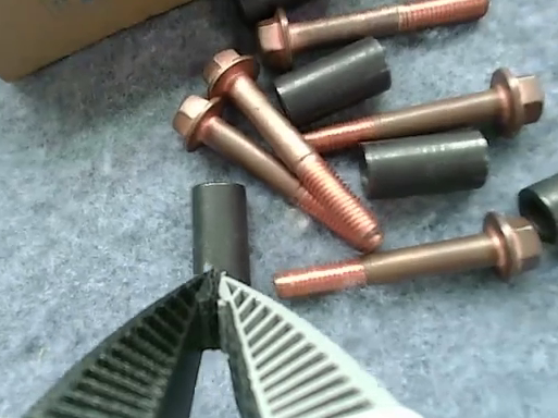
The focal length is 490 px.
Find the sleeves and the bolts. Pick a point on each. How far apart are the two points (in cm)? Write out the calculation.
Sleeves: pixel (422, 162), depth: about 14.3 cm
Bolts: pixel (292, 144), depth: about 15.0 cm
Offset across the image: about 3.8 cm
Depth offset = 15.0 - 14.3 = 0.7 cm
Straight-line distance = sqrt(offset across the image^2 + depth offset^2) = sqrt(3.8^2 + 0.7^2) = 3.9 cm
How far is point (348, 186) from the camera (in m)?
0.160
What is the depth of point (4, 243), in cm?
17.3
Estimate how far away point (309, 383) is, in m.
0.089
